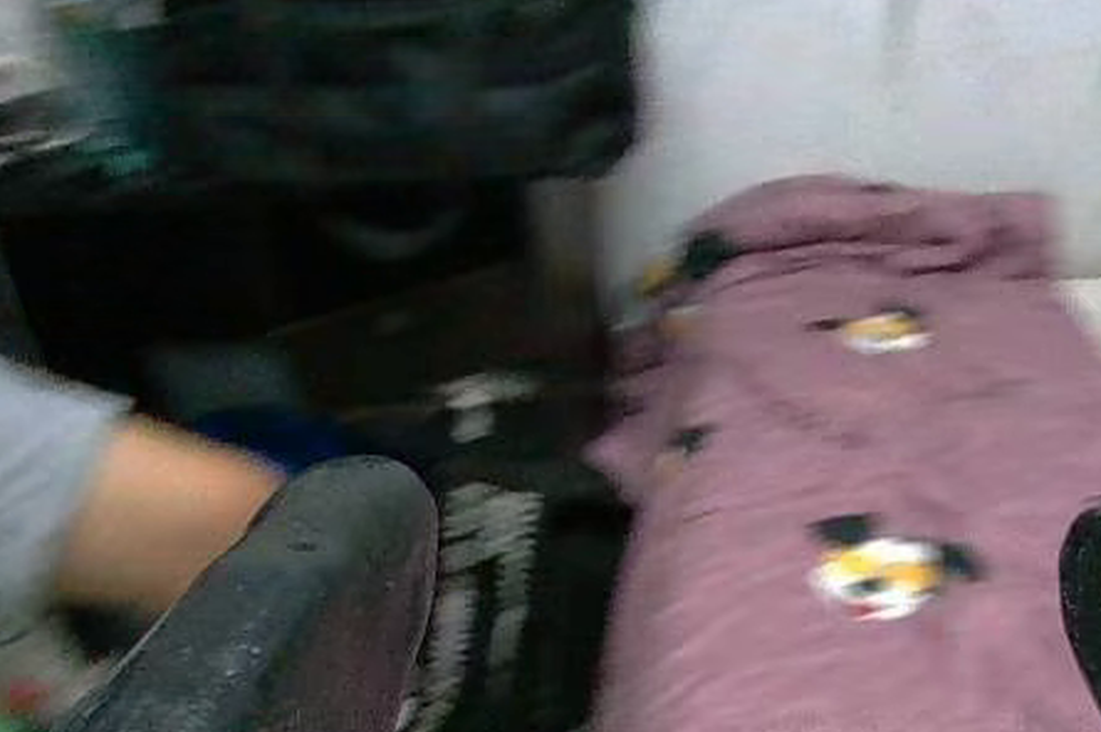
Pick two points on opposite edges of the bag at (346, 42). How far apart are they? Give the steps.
Real size ≈ 42.9 cm
Endpoints: (160, 48), (630, 34)
Size in the image = √((630 - 160)² + (48 - 34)²) = 470 px
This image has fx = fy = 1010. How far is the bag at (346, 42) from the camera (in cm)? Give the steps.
Depth = focal length × real size / size in the image = 1010 × 42.9 / 470 = 92.2 cm
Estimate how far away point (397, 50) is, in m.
0.90
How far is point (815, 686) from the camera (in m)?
0.65
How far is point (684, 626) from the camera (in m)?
0.72
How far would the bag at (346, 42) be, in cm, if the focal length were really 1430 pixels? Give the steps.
Depth = focal length × real size / size in the image = 1430 × 42.9 / 470 = 130.5 cm
